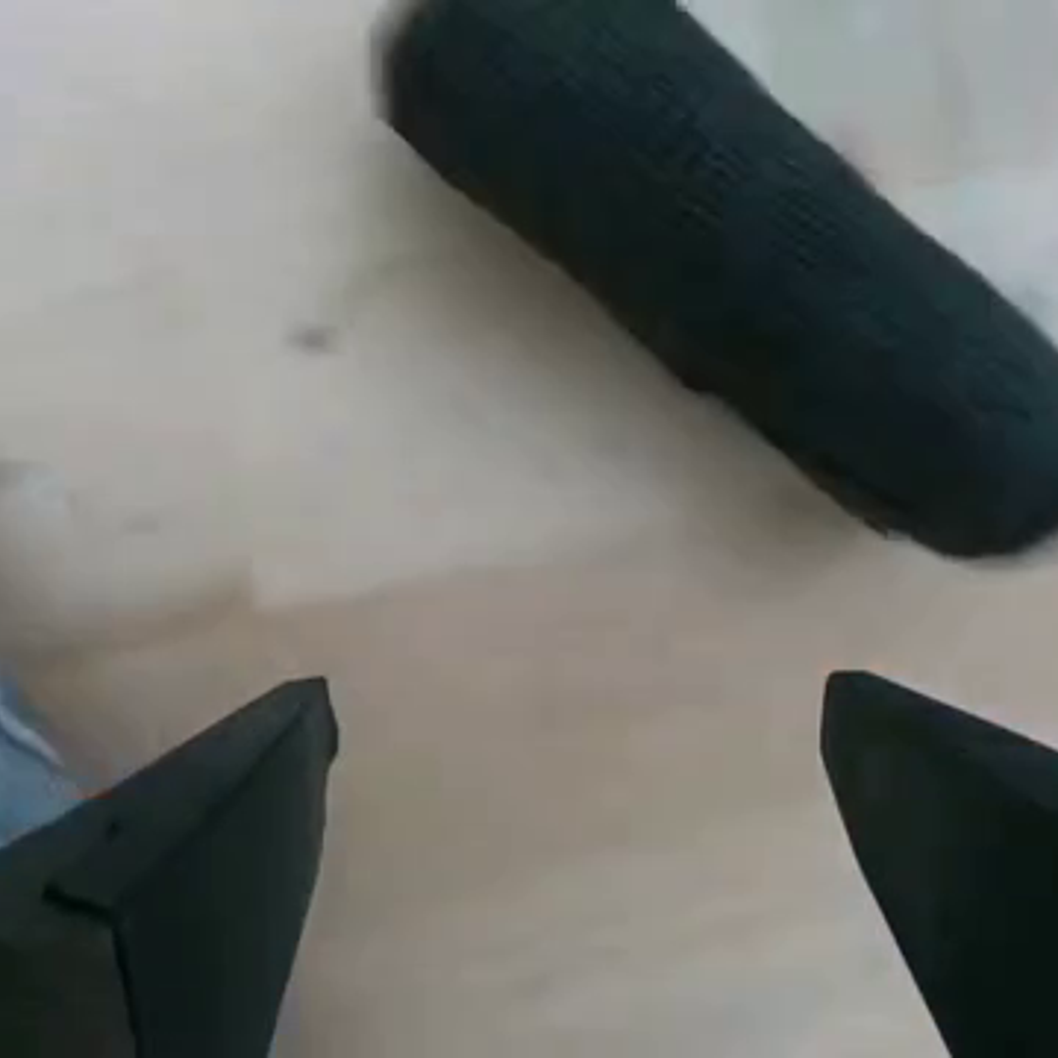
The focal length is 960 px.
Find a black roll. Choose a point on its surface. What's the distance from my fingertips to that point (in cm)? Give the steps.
Where the fingertips would meet: at (583, 706), depth ≈ 11.0 cm
Black roll: at (753, 280), depth ≈ 11.4 cm
Forward = object depth - fingertip depth = 11.4 - 11.0 = 0.4 cm
Right of the fingertips ≈ 2.1 cm
Down from the fingertips ≈ -5.0 cm
Total distance = sqrt(forward^2 + right^2 + down^2) = sqrt(0.4^2 + 2.1^2 + (-5.0)^2) = 5.4 cm
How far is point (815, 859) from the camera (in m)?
0.15
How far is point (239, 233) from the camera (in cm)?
13.5
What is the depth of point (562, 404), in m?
0.14
